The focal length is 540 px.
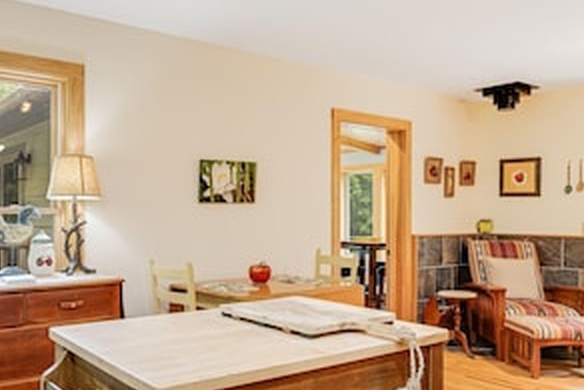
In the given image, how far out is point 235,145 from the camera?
13.0 ft

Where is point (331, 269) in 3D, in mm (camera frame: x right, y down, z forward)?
(257, 584, 4308)

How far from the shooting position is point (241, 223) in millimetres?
3998

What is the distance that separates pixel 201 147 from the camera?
12.2ft

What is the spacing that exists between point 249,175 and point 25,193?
5.41 ft

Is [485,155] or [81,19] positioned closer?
[81,19]

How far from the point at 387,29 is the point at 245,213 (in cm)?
157

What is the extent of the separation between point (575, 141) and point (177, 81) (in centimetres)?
388

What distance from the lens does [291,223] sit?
4.37 m

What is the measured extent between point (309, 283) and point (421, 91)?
2.74m

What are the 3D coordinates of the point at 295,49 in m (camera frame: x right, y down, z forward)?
(-0.02, -1.07, 4.08)

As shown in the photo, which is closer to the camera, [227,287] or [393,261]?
[227,287]

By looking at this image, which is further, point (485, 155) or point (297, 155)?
point (485, 155)

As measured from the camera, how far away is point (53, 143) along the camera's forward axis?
3043 mm

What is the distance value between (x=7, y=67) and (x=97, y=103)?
56 cm

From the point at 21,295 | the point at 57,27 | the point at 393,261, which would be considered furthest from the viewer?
the point at 393,261

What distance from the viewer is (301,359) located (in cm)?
114

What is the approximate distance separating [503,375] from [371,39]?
2.68 meters

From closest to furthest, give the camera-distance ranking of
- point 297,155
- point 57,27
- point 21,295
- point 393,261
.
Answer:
1. point 21,295
2. point 57,27
3. point 297,155
4. point 393,261

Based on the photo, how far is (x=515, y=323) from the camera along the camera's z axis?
14.9 ft

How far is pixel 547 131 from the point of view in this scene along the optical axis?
574 centimetres

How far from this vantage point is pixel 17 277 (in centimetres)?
252

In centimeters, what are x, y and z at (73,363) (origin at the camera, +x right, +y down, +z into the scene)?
(-54, 41, 123)
